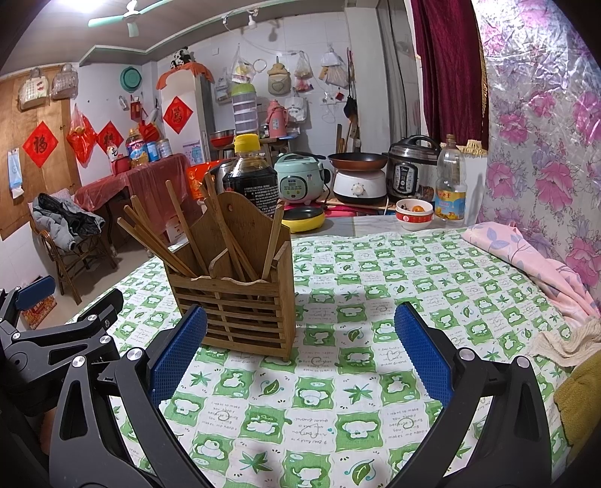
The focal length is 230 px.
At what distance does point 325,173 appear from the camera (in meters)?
1.007

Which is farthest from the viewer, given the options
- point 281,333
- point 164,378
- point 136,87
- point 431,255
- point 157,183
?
point 136,87

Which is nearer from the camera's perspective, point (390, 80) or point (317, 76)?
point (390, 80)

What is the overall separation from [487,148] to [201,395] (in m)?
0.863

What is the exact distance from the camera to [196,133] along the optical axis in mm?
2091

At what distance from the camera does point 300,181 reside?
2.997 ft

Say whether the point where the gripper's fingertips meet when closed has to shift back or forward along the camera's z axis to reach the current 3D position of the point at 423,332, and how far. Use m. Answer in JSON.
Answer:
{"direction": "back", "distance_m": 0.055}

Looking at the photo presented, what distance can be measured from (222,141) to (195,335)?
224.1 cm

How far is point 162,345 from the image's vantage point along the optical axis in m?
0.068

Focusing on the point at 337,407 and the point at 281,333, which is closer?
the point at 337,407

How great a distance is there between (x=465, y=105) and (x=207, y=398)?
1034mm

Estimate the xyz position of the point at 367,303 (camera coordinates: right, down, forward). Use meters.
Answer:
(0.107, 0.102, 0.352)

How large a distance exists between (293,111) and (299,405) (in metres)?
2.392

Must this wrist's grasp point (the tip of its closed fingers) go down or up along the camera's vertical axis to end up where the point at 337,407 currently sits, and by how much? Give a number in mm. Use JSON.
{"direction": "down", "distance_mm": 136}

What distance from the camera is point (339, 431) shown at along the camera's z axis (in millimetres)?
164

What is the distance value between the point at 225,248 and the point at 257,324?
105mm

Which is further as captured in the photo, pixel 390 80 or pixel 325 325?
pixel 390 80

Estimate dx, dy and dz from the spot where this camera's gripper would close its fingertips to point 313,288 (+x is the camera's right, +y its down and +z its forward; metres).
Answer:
(0.023, 0.050, 0.281)

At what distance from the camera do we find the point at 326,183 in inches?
39.59

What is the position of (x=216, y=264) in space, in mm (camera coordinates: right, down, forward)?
(-91, 26, 238)

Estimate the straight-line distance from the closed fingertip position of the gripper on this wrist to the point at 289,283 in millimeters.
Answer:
138

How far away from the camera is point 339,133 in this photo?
222.0 cm

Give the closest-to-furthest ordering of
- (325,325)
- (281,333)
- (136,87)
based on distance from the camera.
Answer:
(281,333) → (325,325) → (136,87)

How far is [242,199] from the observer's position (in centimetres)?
26.1

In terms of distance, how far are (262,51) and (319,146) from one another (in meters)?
1.317

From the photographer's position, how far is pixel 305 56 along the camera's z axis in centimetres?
186.0

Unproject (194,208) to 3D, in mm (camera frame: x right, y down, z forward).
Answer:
(-1083, -329, 2170)
